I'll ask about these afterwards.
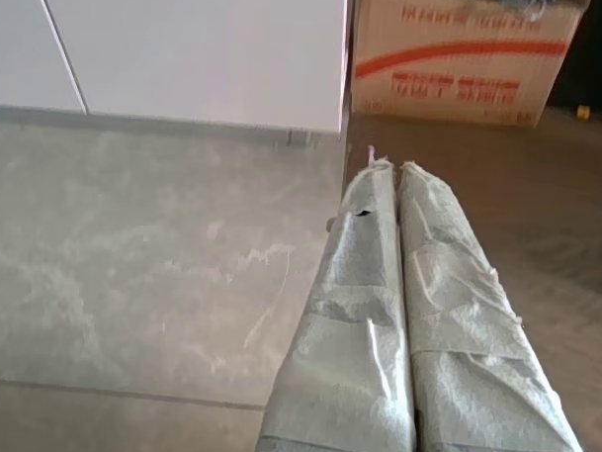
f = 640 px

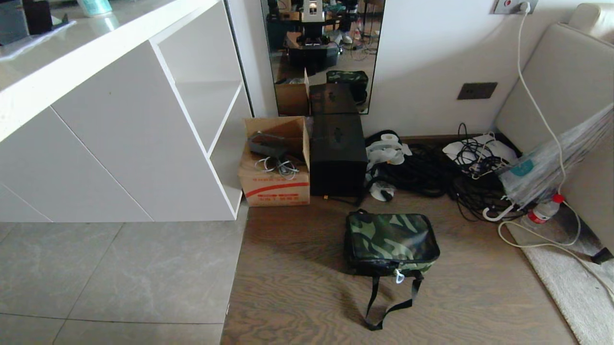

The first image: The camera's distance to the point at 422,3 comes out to 0.836 m.
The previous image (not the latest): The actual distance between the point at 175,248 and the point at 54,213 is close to 0.190 m.
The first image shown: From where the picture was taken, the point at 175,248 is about 0.890 m away.
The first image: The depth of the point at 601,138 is 0.998 m.
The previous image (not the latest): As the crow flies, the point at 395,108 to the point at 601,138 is 0.340 m.
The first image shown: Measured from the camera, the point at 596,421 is 0.735 m away.
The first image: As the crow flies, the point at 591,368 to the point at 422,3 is 0.522 m.
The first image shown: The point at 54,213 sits 0.928 m from the camera.
